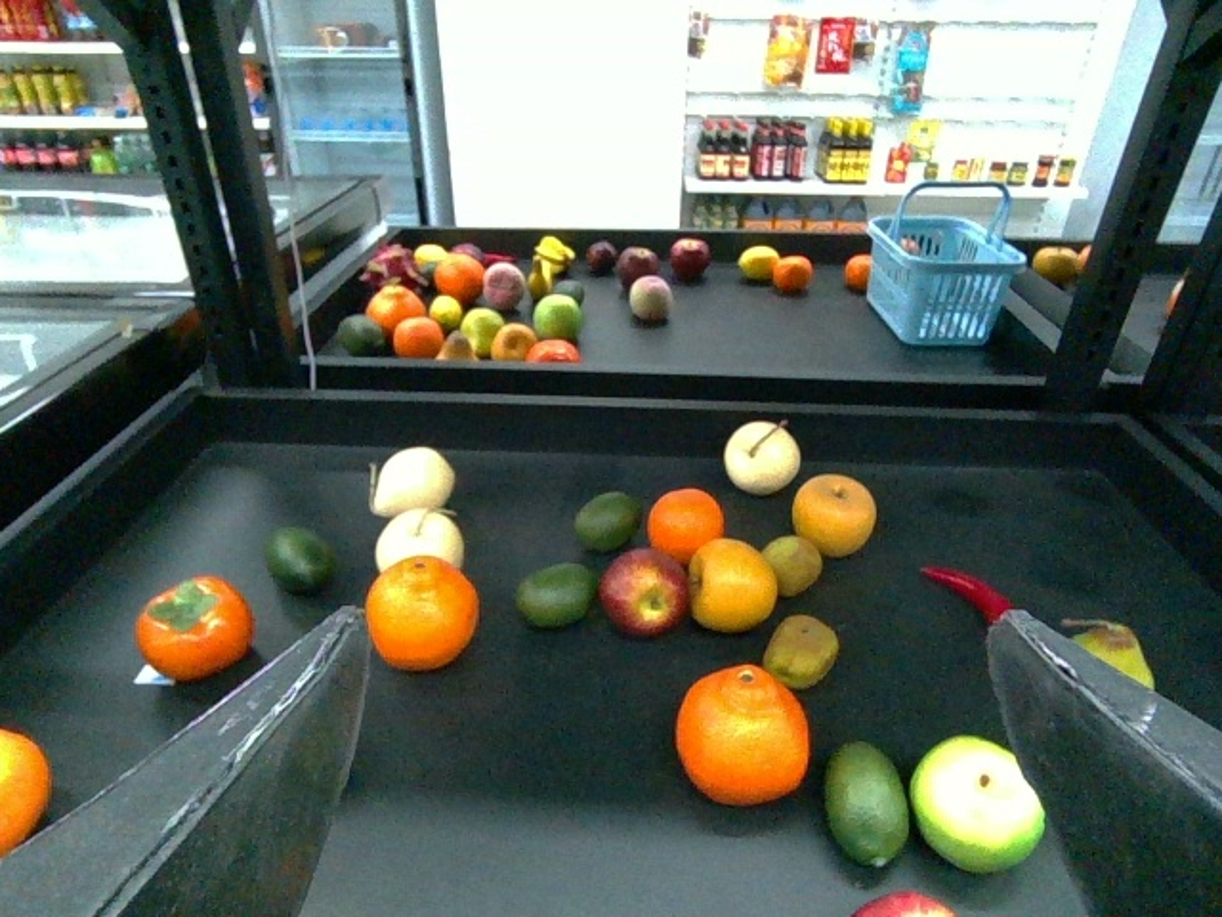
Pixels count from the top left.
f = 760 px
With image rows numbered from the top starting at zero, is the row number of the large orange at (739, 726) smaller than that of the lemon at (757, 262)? no
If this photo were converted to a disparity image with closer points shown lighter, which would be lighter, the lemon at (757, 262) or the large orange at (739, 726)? the large orange
